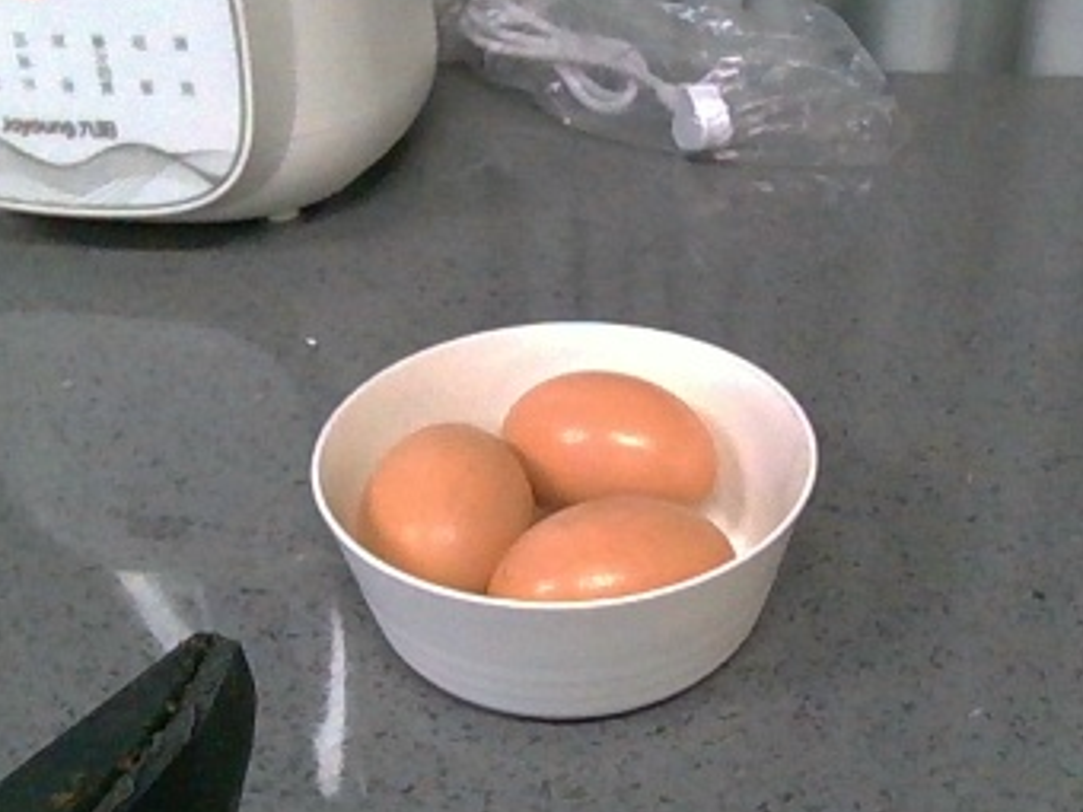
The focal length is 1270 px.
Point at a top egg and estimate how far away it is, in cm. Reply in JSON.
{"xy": [590, 434], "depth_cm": 32.2}
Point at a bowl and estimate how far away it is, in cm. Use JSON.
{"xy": [613, 654], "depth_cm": 26.6}
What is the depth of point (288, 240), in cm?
51.3
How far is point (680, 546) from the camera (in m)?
0.278
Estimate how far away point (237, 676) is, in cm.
9.8
